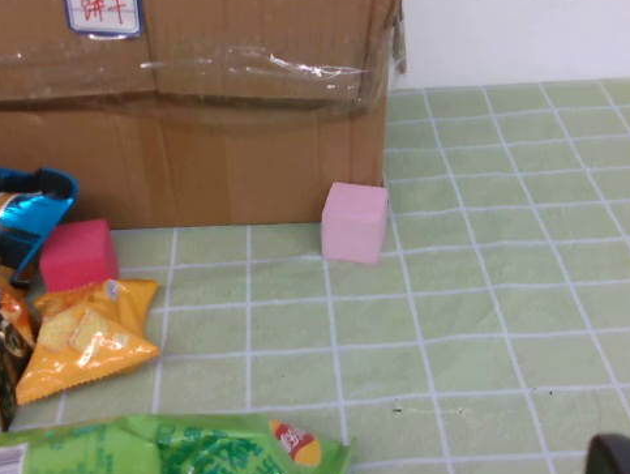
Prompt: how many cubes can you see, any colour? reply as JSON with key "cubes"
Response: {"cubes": 2}

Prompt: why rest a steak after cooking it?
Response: so it keeps its juices

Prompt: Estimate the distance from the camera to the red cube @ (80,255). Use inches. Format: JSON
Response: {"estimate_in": 18.4}

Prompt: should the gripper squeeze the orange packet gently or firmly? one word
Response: gently

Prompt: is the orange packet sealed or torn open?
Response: sealed

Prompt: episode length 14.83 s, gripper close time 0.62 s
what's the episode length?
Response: 14.83 s

